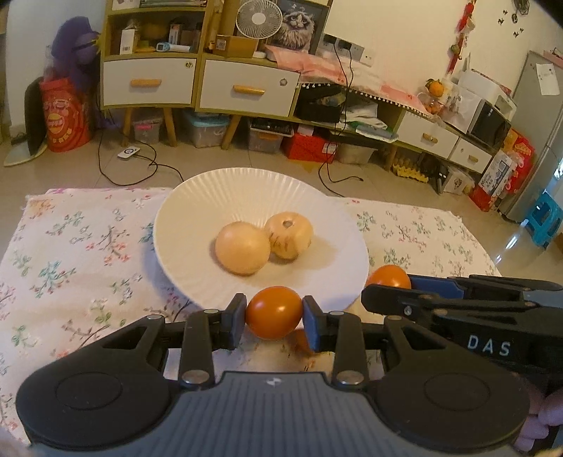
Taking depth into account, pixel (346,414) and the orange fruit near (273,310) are 9.0 cm apart.
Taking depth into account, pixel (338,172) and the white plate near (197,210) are 99.4 cm apart.
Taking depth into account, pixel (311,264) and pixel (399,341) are 19.2 cm apart.
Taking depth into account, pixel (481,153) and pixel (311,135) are 121.0 cm apart.
